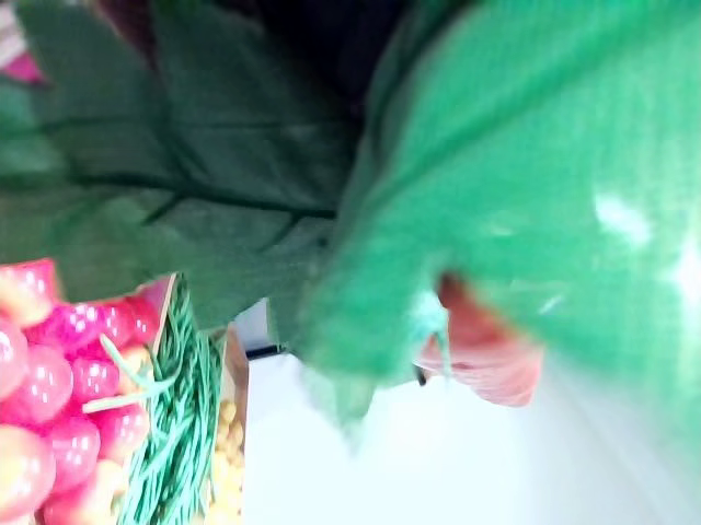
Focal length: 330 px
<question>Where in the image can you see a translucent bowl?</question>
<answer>not found</answer>
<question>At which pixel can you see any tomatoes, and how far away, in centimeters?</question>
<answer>(56, 405), 25.7 centimeters</answer>
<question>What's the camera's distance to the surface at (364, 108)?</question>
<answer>7.5 centimeters</answer>
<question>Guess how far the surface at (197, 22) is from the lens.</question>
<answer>7.2 centimeters</answer>
